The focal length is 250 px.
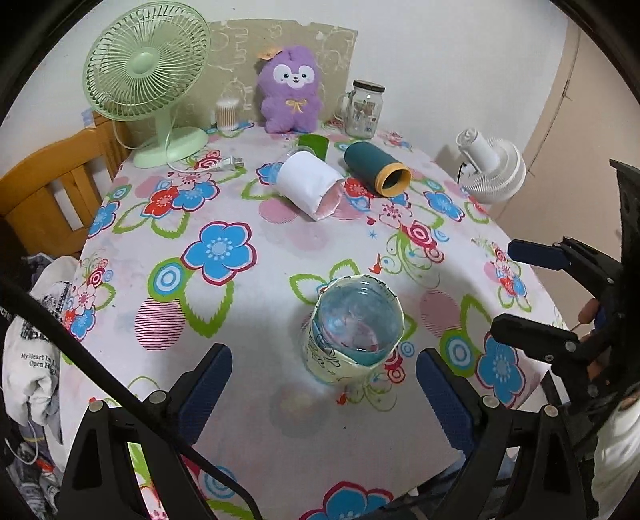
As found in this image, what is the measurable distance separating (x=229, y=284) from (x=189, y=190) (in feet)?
0.630

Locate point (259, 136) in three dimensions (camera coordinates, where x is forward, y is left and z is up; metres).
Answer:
(0.455, 0.137, 0.308)

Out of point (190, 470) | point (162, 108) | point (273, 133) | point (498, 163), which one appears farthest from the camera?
point (498, 163)

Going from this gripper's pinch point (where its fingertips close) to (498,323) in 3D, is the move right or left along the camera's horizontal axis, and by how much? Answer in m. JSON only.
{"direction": "right", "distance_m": 0.093}

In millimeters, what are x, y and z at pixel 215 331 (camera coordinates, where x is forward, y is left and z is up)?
(201, 95, -46)

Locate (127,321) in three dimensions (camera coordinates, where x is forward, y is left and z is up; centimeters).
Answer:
(18.6, 19.4, -4.2)

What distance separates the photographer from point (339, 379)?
0.166 metres

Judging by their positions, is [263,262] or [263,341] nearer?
[263,341]

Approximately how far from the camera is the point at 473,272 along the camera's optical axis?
29.4 cm

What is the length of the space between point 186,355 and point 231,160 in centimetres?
29.8

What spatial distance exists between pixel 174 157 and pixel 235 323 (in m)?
0.367

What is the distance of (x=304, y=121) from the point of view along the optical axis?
0.459 m

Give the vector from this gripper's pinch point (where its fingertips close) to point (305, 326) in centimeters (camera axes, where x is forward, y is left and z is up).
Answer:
(8.6, 1.5, -0.8)

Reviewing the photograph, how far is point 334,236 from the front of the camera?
292mm

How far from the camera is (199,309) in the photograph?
0.690 ft

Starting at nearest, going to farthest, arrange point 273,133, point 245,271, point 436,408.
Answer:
point 436,408 → point 245,271 → point 273,133

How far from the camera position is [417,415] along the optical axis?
17.9 centimetres

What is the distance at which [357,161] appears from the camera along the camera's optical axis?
14.15 inches

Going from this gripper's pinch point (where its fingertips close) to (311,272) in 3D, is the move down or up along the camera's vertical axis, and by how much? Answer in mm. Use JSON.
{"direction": "up", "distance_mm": 41}

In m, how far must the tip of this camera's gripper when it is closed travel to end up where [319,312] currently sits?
0.025

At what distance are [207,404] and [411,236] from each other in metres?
0.307

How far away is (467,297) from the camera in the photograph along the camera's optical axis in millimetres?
267

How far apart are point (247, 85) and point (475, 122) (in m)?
0.848

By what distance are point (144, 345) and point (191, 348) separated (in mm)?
50

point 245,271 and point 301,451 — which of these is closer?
point 301,451

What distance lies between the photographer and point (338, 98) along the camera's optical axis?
20.80 inches
